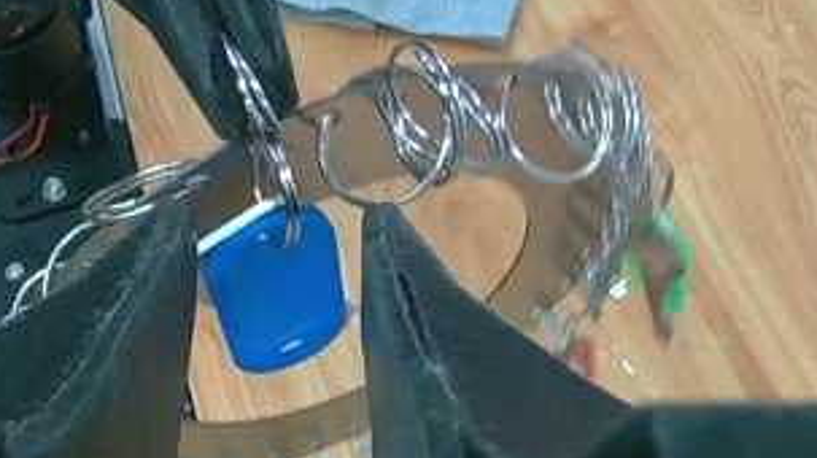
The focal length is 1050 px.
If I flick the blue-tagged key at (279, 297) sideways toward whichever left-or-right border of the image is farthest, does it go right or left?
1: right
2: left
1
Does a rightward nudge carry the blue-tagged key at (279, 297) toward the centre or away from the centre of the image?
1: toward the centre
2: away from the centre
1
